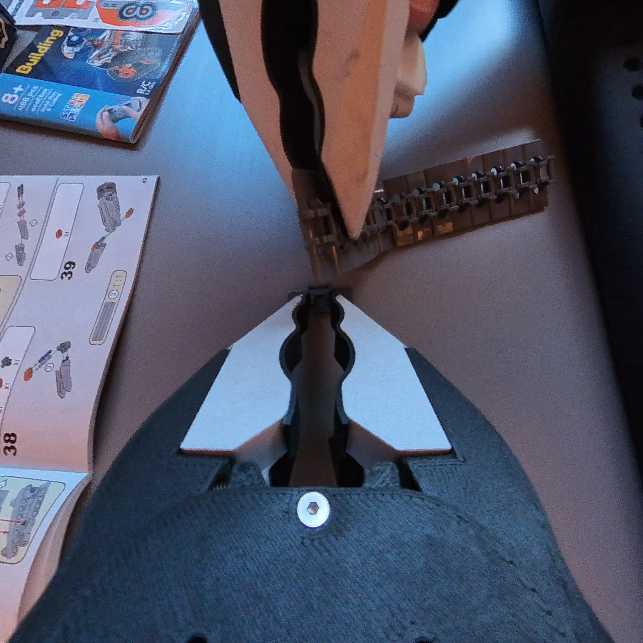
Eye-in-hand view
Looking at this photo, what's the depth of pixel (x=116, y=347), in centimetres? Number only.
15.7
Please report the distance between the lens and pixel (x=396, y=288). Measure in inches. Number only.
6.2
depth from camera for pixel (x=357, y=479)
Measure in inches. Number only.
5.3
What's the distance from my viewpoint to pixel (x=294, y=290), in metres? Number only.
0.161
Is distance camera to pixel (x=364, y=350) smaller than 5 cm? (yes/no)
no
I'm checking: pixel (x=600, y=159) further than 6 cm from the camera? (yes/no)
yes
